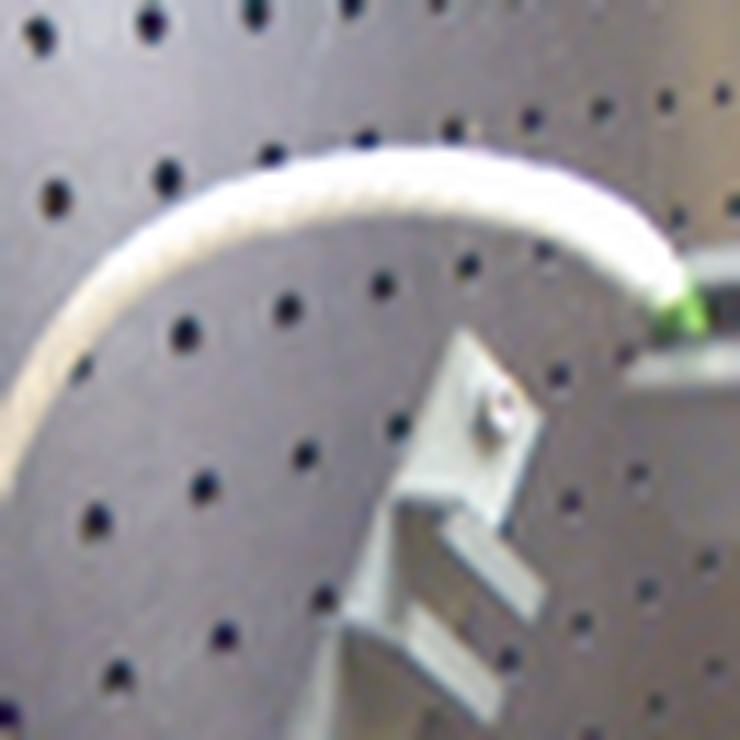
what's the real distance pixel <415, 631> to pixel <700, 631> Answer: around 12.5 cm
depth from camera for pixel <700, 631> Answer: around 33.6 cm
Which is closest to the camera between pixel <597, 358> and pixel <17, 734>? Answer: pixel <17, 734>
